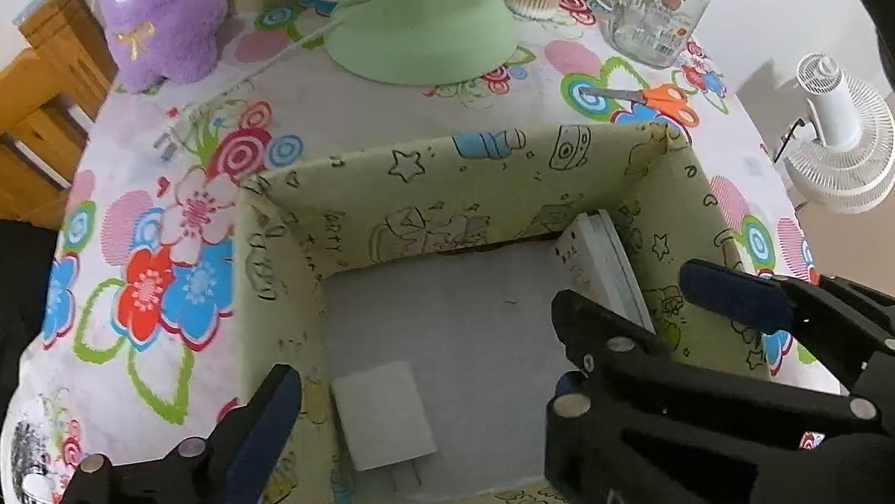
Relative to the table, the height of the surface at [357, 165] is 9.7 centimetres.
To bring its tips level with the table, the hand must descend 7.5 centimetres.
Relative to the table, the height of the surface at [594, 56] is 0.0 centimetres.
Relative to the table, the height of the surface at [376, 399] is 3.2 centimetres.
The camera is 21.0 centimetres above the table.
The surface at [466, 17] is 2.2 centimetres above the table.
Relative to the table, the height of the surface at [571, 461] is 13.8 centimetres.
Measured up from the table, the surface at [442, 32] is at 2.0 centimetres.
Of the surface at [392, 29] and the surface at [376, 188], the surface at [392, 29] is lower.
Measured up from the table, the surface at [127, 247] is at 0.0 centimetres.
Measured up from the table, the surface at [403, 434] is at 3.3 centimetres.
